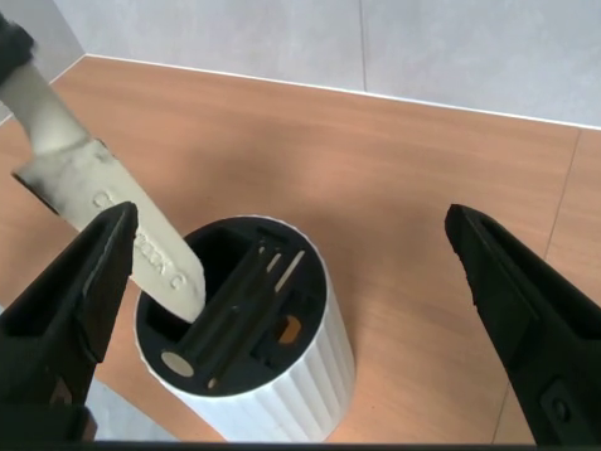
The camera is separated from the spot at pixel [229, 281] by 12.3 in.
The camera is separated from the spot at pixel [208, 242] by 13.5 in.
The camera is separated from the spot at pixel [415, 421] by 17.1 in.
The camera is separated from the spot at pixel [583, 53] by 21.9 in.
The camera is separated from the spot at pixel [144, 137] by 33.1 in.
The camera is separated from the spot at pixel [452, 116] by 26.9 in.
